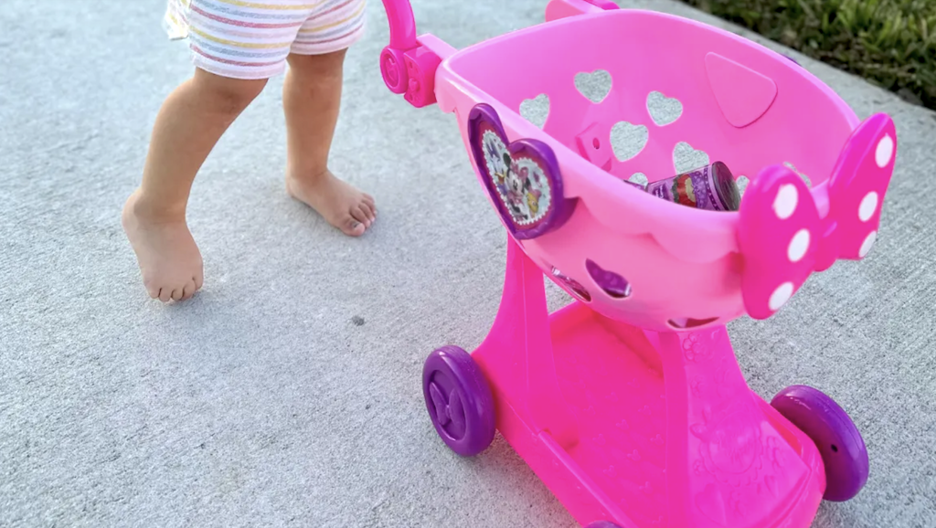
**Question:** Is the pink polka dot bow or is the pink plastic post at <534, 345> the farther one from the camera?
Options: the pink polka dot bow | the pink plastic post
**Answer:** the pink plastic post

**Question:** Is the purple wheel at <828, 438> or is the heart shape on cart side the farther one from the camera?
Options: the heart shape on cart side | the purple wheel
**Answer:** the purple wheel

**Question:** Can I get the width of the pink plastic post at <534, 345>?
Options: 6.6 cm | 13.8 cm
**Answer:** 6.6 cm

